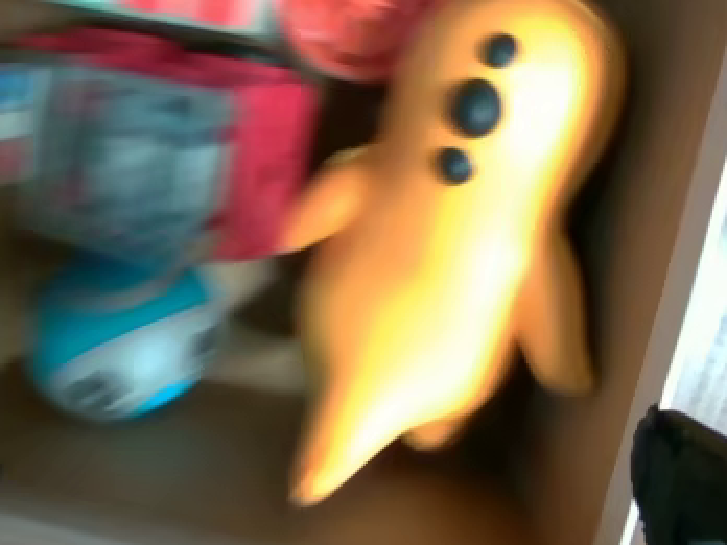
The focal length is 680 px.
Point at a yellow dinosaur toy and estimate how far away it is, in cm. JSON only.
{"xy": [441, 278], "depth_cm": 17.6}
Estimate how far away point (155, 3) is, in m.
0.170
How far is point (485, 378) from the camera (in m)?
0.183
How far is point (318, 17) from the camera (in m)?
0.192
